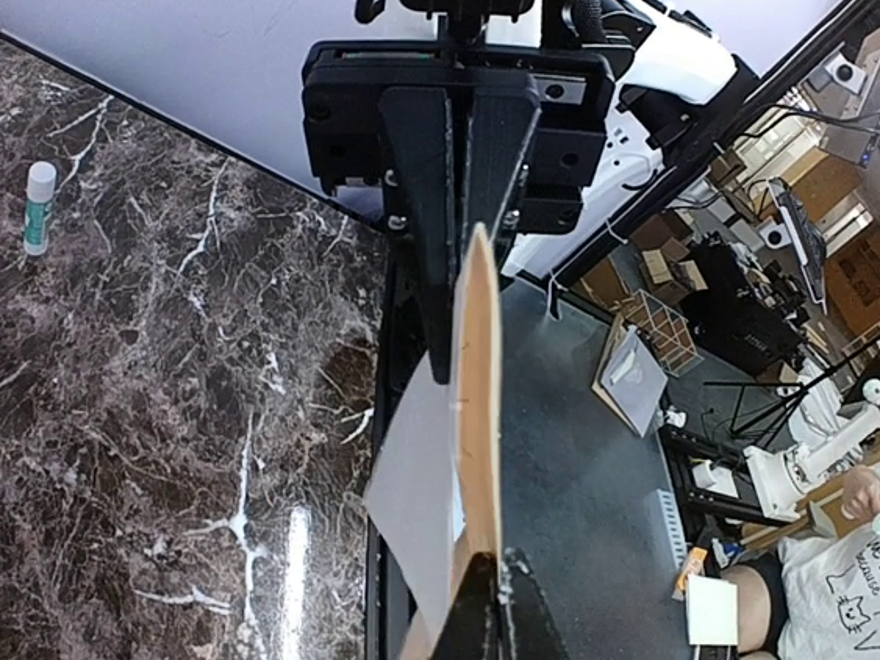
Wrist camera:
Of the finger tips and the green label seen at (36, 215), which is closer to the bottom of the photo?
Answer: the finger tips
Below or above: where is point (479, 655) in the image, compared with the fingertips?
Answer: below
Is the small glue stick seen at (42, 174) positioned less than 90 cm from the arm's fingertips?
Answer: yes
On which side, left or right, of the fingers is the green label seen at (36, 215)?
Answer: left
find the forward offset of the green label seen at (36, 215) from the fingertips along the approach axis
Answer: around 25.1 cm
